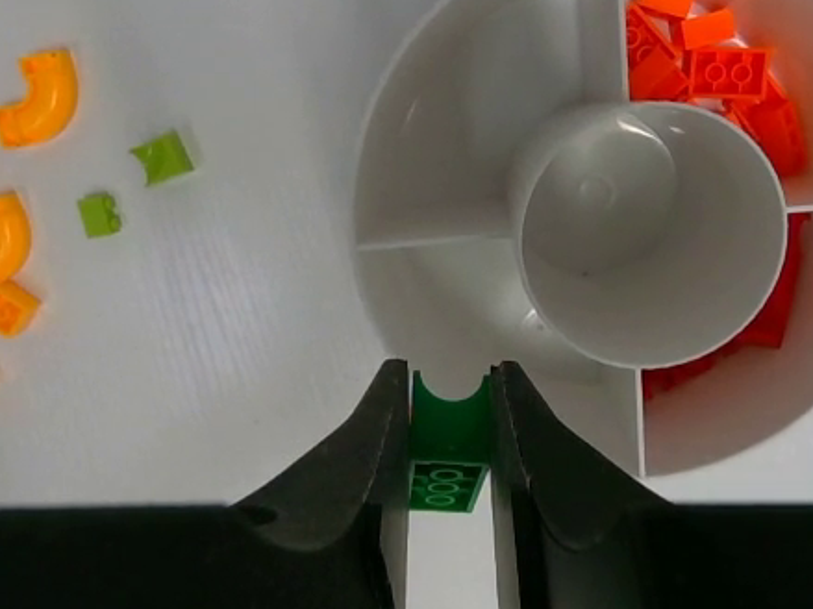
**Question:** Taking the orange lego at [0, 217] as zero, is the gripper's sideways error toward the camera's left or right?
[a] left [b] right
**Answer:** [b]

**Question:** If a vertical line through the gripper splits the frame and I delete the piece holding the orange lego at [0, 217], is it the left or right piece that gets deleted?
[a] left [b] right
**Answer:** [a]

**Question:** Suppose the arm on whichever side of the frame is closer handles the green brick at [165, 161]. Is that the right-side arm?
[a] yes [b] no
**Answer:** [b]

